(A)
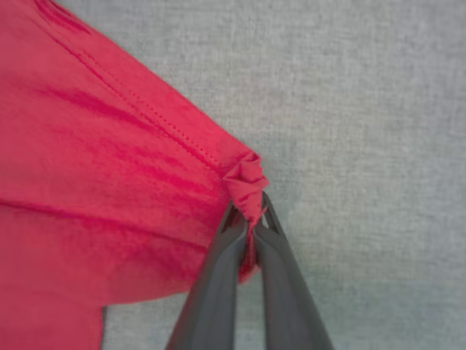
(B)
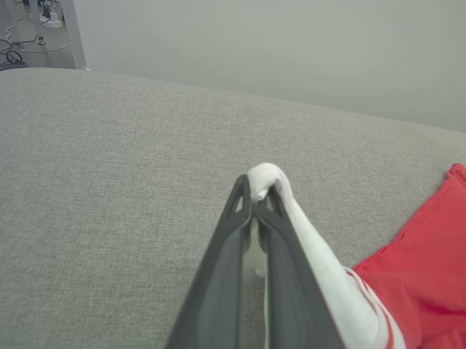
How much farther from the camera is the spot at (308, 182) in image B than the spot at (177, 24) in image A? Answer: 0.14m.
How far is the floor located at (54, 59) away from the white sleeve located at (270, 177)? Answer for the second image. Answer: 1.49m.
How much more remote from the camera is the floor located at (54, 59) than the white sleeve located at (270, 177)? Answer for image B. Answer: 1.06m.
